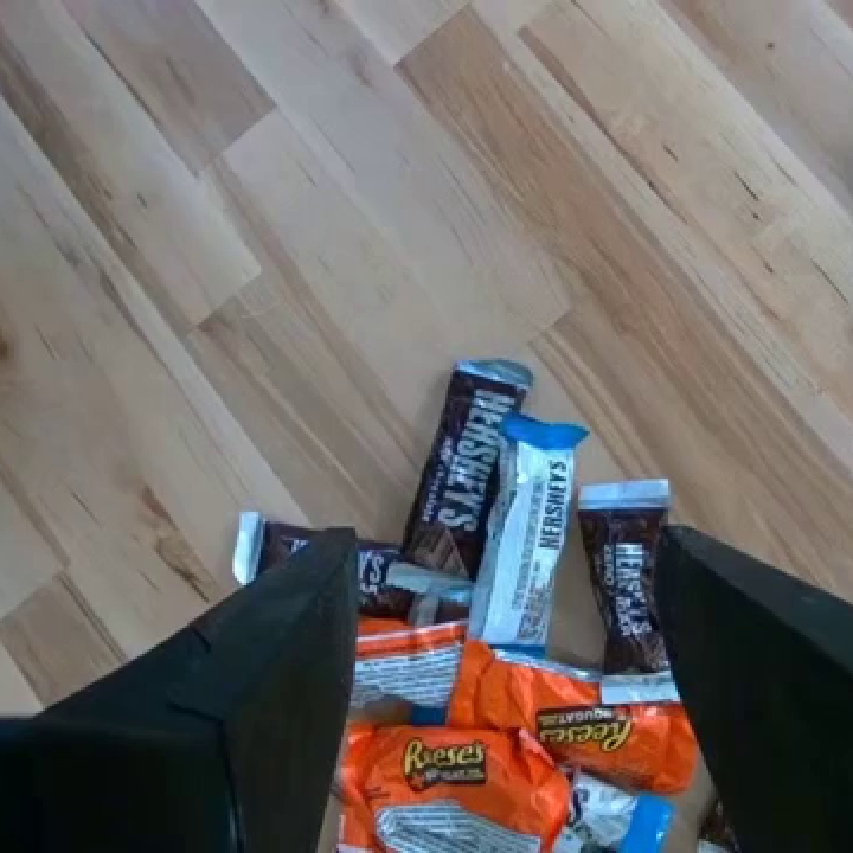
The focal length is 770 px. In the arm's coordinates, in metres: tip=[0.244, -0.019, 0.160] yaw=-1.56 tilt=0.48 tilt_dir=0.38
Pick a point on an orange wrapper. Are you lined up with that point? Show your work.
Orange wrapper: pixel (629, 742)
Going straight down, the gripper lands at: (562, 523)
Offset right in the image ~ 0.021 m
Offset up in the image ~ -0.073 m
Image right, in the arm's axes = (cos(yaw), sin(yaw)) = (cos(-1.56), sin(-1.56)) = (0.011, -1.000)
Image up, in the arm's axes = (-sin(yaw), cos(yaw)) = (1.000, 0.011)
Move = offset right * image right + offset up * image up = 0.021 * (0.011, -1.000) + (-0.073) * (1.000, 0.011) = (-0.073, -0.022) m
New position = tip + move = (0.244, -0.019) + (-0.073, -0.022) = (0.171, -0.041) m
Length of the move = sqrt((-0.073)**2 + (-0.022)**2) = 0.076 m
Lined up (within 0.02 m)? 0.076 >= 0.02, so no
